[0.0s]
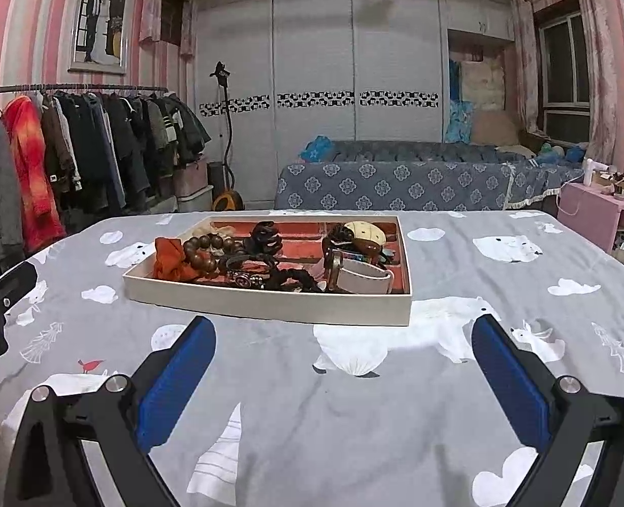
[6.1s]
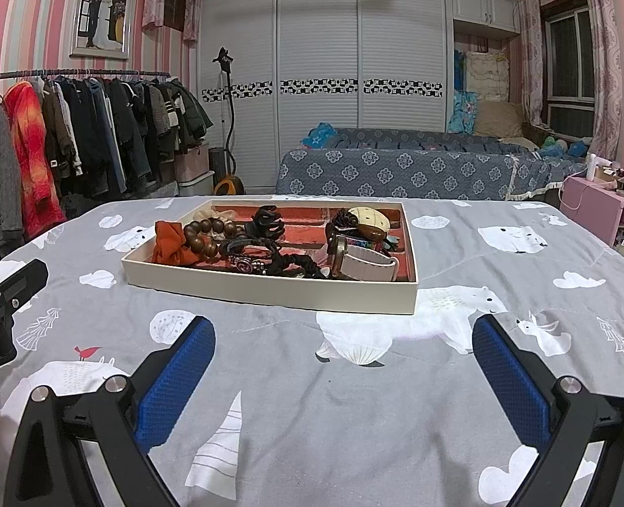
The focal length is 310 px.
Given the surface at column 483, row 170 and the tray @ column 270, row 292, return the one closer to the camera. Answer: The tray @ column 270, row 292
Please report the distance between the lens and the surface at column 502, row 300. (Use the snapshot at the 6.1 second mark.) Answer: ~26.5 cm
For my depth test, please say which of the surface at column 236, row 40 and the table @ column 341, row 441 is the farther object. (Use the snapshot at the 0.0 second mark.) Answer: The surface at column 236, row 40
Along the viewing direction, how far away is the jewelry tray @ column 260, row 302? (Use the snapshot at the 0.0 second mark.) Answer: ~29.4 cm
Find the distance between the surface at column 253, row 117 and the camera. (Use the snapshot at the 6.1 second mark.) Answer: ~334.7 cm
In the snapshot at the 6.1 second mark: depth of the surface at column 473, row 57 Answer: ~275.8 cm
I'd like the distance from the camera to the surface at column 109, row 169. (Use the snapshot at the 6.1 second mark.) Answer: ~154.7 cm
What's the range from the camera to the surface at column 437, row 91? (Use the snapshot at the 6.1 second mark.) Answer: ~295.5 cm
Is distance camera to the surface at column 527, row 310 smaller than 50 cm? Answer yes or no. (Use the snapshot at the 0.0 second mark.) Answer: Yes
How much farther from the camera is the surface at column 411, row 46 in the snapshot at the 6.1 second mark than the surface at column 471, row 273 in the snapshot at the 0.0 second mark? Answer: 243.0 cm
